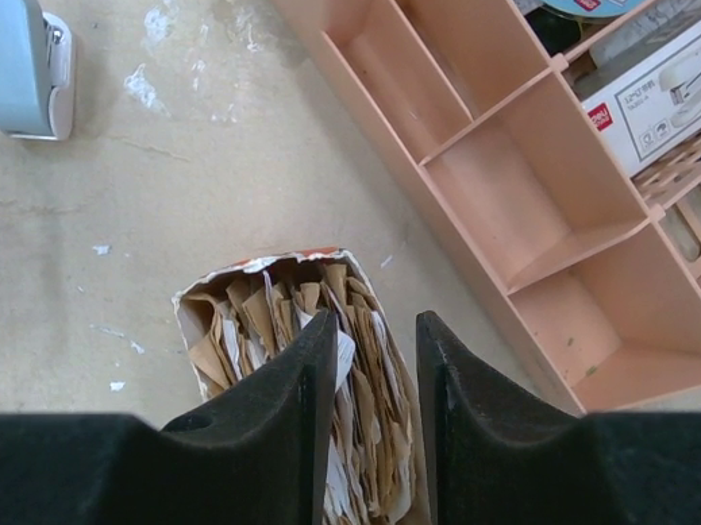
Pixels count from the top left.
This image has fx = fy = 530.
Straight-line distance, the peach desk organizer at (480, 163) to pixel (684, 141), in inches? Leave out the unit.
5.1
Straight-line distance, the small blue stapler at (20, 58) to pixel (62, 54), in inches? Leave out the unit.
1.5
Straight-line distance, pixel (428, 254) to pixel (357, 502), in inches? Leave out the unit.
6.3
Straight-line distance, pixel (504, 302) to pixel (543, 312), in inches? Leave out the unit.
2.2
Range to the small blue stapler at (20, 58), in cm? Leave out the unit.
24.2
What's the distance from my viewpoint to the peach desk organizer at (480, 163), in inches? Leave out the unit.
11.2
